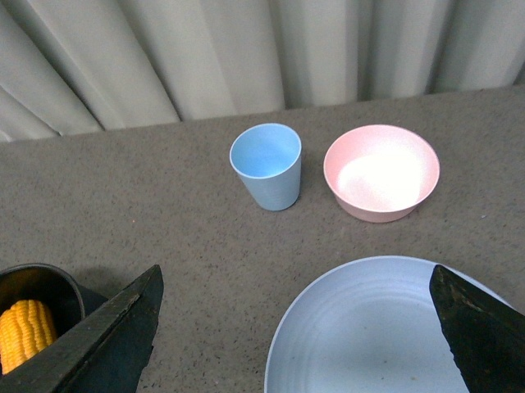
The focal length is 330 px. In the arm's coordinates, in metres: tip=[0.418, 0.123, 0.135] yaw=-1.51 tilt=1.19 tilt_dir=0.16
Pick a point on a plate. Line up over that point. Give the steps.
Plate: at (359, 332)
Spot straight below the gripper: (333, 383)
Error right in the image: about 0.028 m
Error up in the image: about 0.040 m
Image right, in the arm's axes = (cos(yaw), sin(yaw)) = (cos(-1.51), sin(-1.51)) = (0.061, -0.998)
Image up, in the arm's axes = (-sin(yaw), cos(yaw)) = (0.998, 0.061)
Move = error right * image right + error up * image up = 0.028 * (0.061, -0.998) + 0.040 * (0.998, 0.061) = (0.042, -0.026) m
Goal = tip + move = (0.418, 0.123) + (0.042, -0.026) = (0.460, 0.097) m
Length of the move = sqrt(0.042^2 + (-0.026)^2) = 0.049 m
Already lined up (within 0.02 m)? 0.049 >= 0.02, so no
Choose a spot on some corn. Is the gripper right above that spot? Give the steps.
Corn: at (28, 331)
Spot straight below the gripper: (333, 383)
Error right in the image: about -0.285 m
Error up in the image: about 0.045 m
Image right, in the arm's axes = (cos(yaw), sin(yaw)) = (cos(-1.51), sin(-1.51)) = (0.061, -0.998)
Image up, in the arm's axes = (-sin(yaw), cos(yaw)) = (0.998, 0.061)
Move = error right * image right + error up * image up = -0.285 * (0.061, -0.998) + 0.045 * (0.998, 0.061) = (0.028, 0.287) m
Goal = tip + move = (0.418, 0.123) + (0.028, 0.287) = (0.446, 0.410) m
Length of the move = sqrt(0.028^2 + 0.287^2) = 0.288 m
Lined up (within 0.02 m)? 0.288 >= 0.02, so no
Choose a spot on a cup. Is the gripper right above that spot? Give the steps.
Cup: at (265, 153)
Spot straight below the gripper: (333, 383)
Error right in the image: about -0.048 m
Error up in the image: about 0.234 m
Image right, in the arm's axes = (cos(yaw), sin(yaw)) = (cos(-1.51), sin(-1.51)) = (0.061, -0.998)
Image up, in the arm's axes = (-sin(yaw), cos(yaw)) = (0.998, 0.061)
Move = error right * image right + error up * image up = -0.048 * (0.061, -0.998) + 0.234 * (0.998, 0.061) = (0.231, 0.062) m
Goal = tip + move = (0.418, 0.123) + (0.231, 0.062) = (0.649, 0.185) m
Length of the move = sqrt(0.231^2 + 0.062^2) = 0.239 m
Lined up (within 0.02 m)? 0.239 >= 0.02, so no
